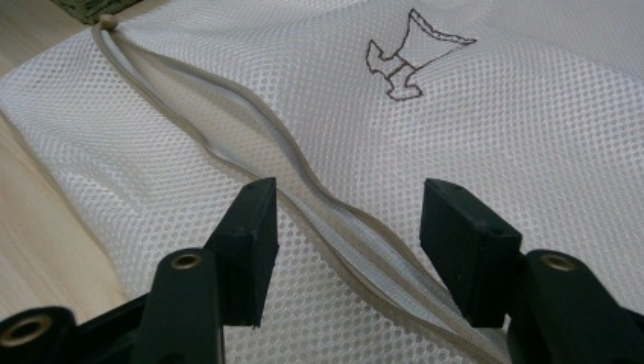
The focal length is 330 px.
> depth from camera for the small dark outline drawing at pixel (410, 58)
(1) 0.12 m
(2) 0.33 m
(3) 0.20 m
(4) 0.53 m
(3) 0.20 m
> quick q: pixel (129, 285) farther from cam than pixel (178, 43)?
(1) No
(2) Yes
(1) No
> Which one's further back, pixel (26, 188) or pixel (429, 246)?
(1) pixel (429, 246)
(2) pixel (26, 188)
(2) pixel (26, 188)
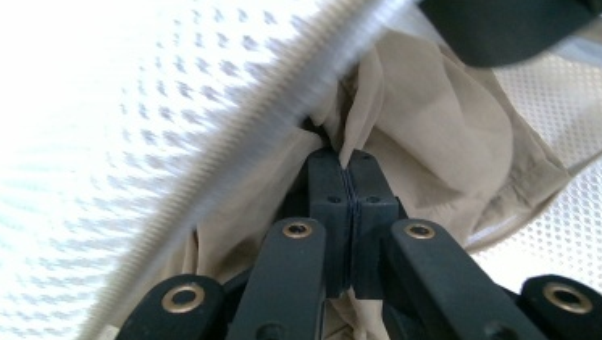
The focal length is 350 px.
> depth from camera for the beige garment at pixel (426, 121)
(1) 0.14 m
(2) 0.10 m
(1) 0.14 m
> quick q: pixel (200, 290) farther from cam than pixel (413, 95)?
(1) Yes
(2) No
(2) No
> Which one's further back, pixel (501, 234) or pixel (394, 71)?
(1) pixel (394, 71)
(2) pixel (501, 234)
(2) pixel (501, 234)
